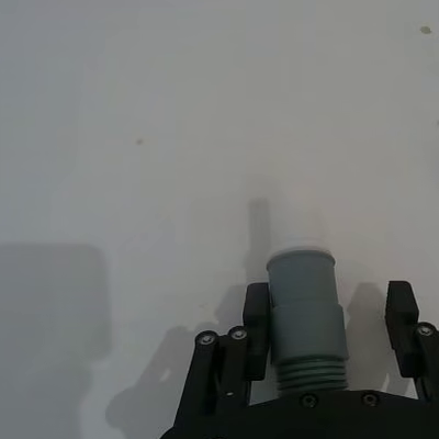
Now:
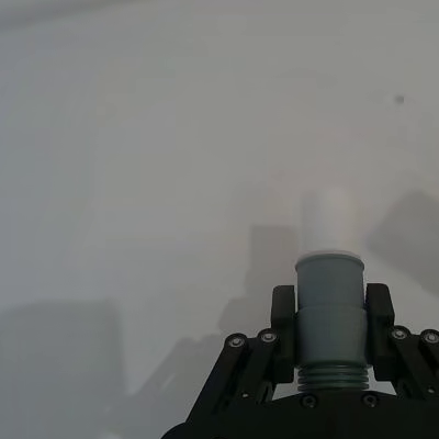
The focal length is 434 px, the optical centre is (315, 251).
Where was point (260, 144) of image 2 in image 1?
[280, 76]
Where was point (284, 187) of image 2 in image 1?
[307, 126]
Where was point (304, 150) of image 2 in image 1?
[330, 86]
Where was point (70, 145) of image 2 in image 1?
[58, 62]
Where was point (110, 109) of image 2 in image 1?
[105, 23]
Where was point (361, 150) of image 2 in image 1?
[394, 91]
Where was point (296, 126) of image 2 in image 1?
[321, 58]
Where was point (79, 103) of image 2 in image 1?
[68, 14]
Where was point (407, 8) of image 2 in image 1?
out of view
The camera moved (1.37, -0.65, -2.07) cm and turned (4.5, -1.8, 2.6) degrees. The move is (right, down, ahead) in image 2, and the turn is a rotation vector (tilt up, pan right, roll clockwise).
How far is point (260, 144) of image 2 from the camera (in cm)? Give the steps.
Same point in image 1: (280, 76)
Lens distortion: small
Corrected for the turn = (280, 76) rotated by (-4.5, 1.8, -2.6) degrees = (288, 116)
Disparity in x = 288 - 260 = 28 px
Pixels from centre = 288 - 315 = -27 px
Depth = (focal length * move right - pixels from centre * move ahead) / disparity = (434 * 1.37 - (-27) * (-2.07)) / 28 = (594.58 - 55.89) / 28 = 538.69 / 28 = 19.2 cm
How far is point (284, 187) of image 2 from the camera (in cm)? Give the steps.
Same point in image 1: (307, 126)
Lens distortion: small
Corrected for the turn = (307, 126) rotated by (-4.5, 1.8, -2.6) degrees = (316, 162)
Disparity in x = 316 - 284 = 32 px
Pixels from centre = 316 - 315 = 1 px
Depth = (focal length * move right - pixels from centre * move ahead) / disparity = (434 * 1.37 - 1 * (-2.07)) / 32 = (594.58 - (-2.07)) / 32 = 596.65 / 32 = 18.6 cm
